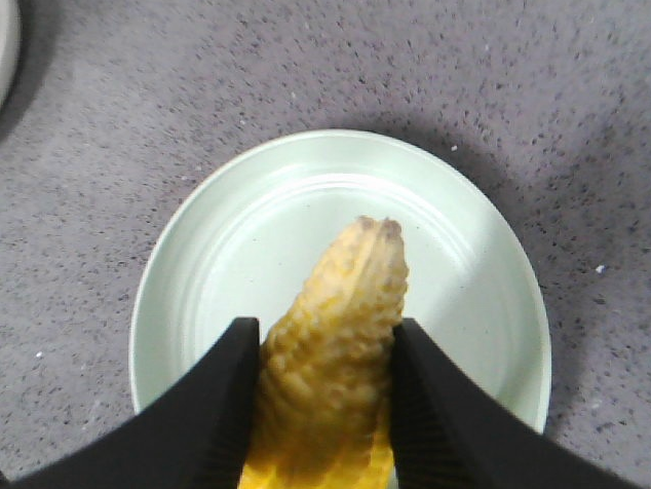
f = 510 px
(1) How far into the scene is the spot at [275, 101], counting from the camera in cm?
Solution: 28.6
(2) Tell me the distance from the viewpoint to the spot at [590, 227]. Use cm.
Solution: 22.3
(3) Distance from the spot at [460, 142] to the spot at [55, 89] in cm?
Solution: 27.4
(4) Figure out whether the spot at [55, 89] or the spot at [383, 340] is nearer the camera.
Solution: spot at [383, 340]
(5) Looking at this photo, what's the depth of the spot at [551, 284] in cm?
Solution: 22.5
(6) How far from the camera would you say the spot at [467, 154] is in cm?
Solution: 24.5
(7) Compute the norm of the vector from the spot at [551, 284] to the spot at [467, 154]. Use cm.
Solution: 7.1
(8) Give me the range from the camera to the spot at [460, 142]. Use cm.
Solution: 24.7
